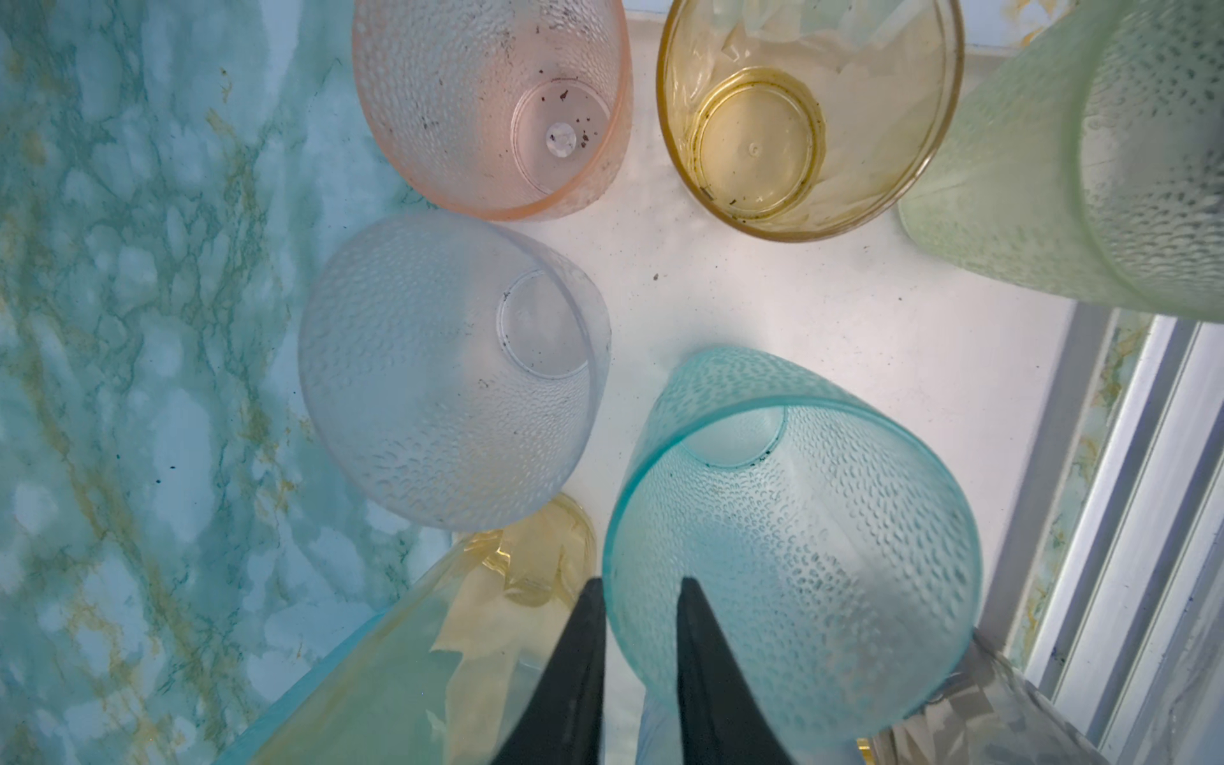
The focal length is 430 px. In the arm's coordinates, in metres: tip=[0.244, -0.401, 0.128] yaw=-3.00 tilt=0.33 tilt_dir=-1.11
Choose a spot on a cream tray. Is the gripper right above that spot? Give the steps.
Cream tray: at (762, 298)
Going straight down, the gripper lands at: (658, 429)
Gap right in the image ≈ 0.046 m
Gap up in the image ≈ 0.058 m
Image right, in the arm's axes = (cos(yaw), sin(yaw)) = (cos(-3.00), sin(-3.00)) = (-0.990, -0.141)
Image up, in the arm's axes = (-sin(yaw), cos(yaw)) = (0.141, -0.990)
Move = gap right × image right + gap up × image up = 0.046 × (-0.990, -0.141) + 0.058 × (0.141, -0.990) = (-0.037, -0.064) m
Goal = tip + move = (0.244, -0.401) + (-0.037, -0.064) = (0.207, -0.465) m
Length of the move = √((-0.037)² + (-0.064)²) = 0.074 m
Lined up (within 0.02 m)? 0.074 ≥ 0.02, so no
